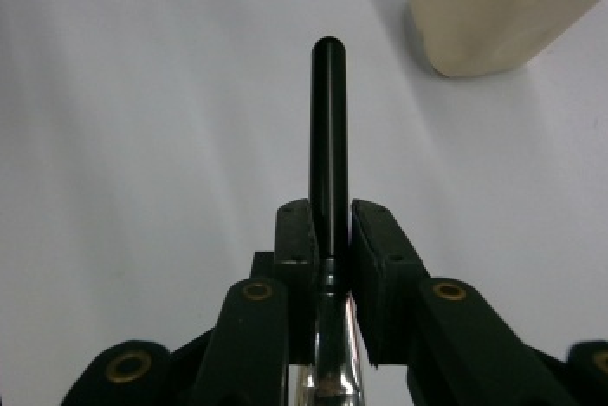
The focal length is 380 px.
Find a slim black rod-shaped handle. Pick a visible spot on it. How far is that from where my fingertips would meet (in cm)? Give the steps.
Where the fingertips would meet: pixel (327, 229), depth ≈ 11.2 cm
Slim black rod-shaped handle: pixel (326, 188), depth ≈ 9.2 cm
Ahead = object depth − fingertip depth = 9.2 − 11.2 = -2.0 cm
Right of the fingertips ≈ -0.2 cm
Down from the fingertips ≈ -1.1 cm
Straight-line distance = √(ahead² + right² + down²) = √((-2.0)² + (-0.2)² + (-1.1)²) = 2.3 cm
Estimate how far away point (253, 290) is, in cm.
7.1
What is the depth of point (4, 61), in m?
0.242
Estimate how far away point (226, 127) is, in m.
0.244
